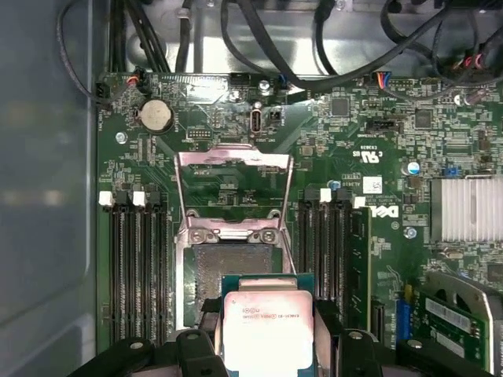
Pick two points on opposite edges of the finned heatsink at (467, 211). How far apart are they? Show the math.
True span ≈ 4.1 cm
Opposite edges: (467, 179), (467, 240)
Span in pixels = 240 − 179 = 61 px
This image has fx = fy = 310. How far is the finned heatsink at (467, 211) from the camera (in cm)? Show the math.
Depth = focal length × true span / span in pixels = 310 × 4.1 / 61 = 20.8 cm
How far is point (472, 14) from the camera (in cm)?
20.9
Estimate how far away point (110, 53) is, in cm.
22.3
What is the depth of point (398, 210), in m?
0.215
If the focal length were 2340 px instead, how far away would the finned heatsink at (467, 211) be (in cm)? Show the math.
Depth = focal length × true span / span in pixels = 2340 × 4.1 / 61 = 157.3 cm
